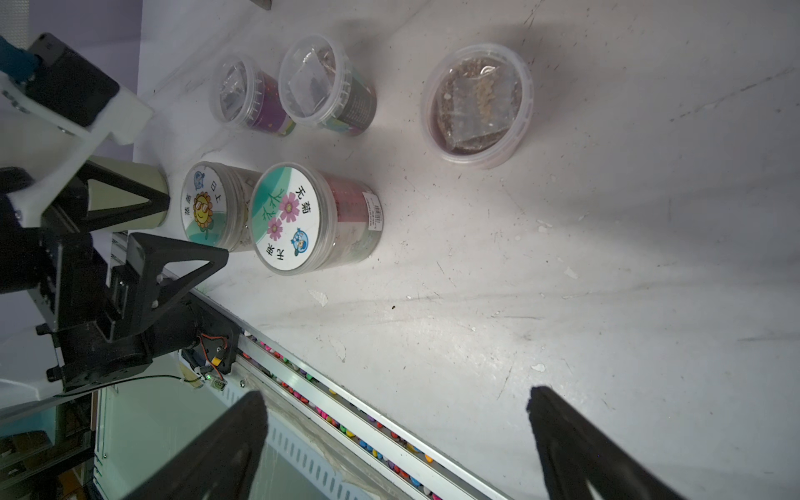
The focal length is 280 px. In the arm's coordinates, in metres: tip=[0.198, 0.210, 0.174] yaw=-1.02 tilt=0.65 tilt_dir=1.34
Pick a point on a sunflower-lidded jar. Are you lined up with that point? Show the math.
Sunflower-lidded jar: pixel (218, 186)
Spot straight below the gripper: (487, 305)
Error right in the image ≈ -0.222 m
Error up in the image ≈ 0.094 m
Image right, in the arm's axes = (cos(yaw), sin(yaw)) = (cos(-1.02), sin(-1.02)) = (0.523, -0.852)
Image up, in the arm's axes = (-sin(yaw), cos(yaw)) = (0.852, 0.523)
Move = error right · image right + error up · image up = -0.222 · (0.523, -0.852) + 0.094 · (0.852, 0.523) = (-0.036, 0.238) m
New position = tip + move = (0.198, 0.210) + (-0.036, 0.238) = (0.162, 0.448) m
Distance to move = √((-0.036)² + 0.238²) = 0.241 m
Lined up (within 0.02 m)? 0.241 ≥ 0.02, so no
